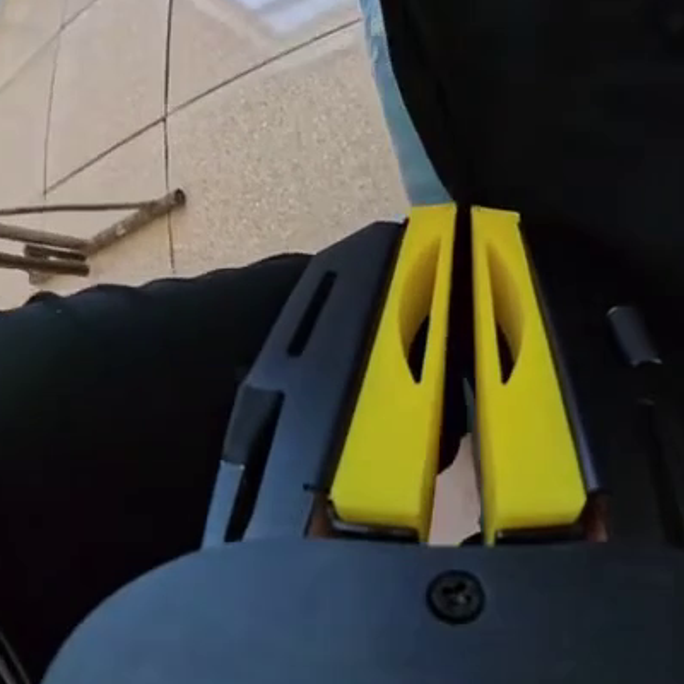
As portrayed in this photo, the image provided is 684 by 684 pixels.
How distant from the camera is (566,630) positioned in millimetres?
46

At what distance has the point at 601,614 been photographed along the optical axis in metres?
0.046

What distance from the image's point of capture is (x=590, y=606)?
0.153ft

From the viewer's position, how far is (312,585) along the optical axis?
5.5cm

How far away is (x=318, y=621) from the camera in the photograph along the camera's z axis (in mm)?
52

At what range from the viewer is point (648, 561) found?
4.8 centimetres
